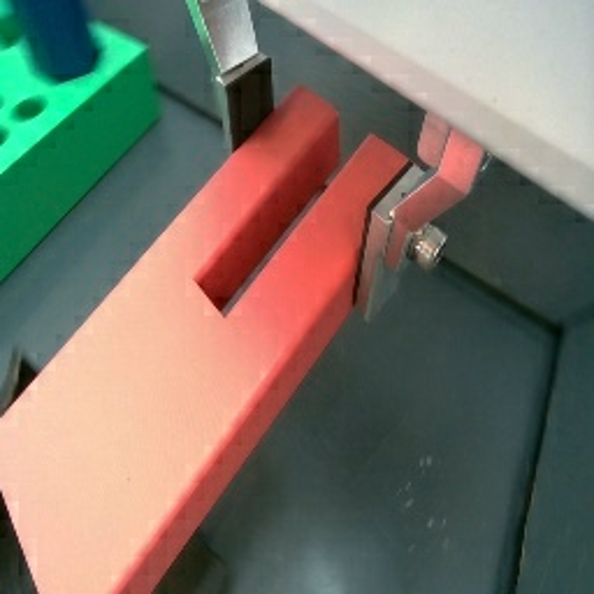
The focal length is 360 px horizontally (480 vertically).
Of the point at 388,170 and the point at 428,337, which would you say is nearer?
the point at 388,170

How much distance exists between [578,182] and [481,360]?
0.658 ft

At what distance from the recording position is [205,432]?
111 mm

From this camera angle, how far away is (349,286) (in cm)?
12.9

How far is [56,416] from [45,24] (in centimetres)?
24.2

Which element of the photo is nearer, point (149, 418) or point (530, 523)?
point (149, 418)

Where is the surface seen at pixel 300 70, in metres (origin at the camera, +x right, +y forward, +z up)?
(0.008, 0.292, 0.137)

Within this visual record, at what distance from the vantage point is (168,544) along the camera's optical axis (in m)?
0.107

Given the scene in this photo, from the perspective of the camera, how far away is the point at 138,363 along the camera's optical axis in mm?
120

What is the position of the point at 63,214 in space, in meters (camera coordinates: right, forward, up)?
(-0.177, 0.281, 0.048)

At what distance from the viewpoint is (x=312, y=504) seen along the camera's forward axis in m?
0.197

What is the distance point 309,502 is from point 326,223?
12.4 cm

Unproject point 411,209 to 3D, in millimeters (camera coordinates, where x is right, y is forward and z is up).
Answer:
(36, 106, 19)

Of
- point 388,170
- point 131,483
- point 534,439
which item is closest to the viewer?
point 131,483

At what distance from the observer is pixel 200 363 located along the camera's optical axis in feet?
0.390

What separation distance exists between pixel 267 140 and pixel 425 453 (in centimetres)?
15.9

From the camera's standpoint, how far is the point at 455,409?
0.730 ft

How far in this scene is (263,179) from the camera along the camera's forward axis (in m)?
0.142

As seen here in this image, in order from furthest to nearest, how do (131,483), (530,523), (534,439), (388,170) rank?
1. (534,439)
2. (530,523)
3. (388,170)
4. (131,483)

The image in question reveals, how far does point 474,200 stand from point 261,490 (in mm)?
201

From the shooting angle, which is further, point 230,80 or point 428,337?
point 428,337

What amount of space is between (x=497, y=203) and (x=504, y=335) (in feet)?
0.223

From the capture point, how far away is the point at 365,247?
0.396 feet
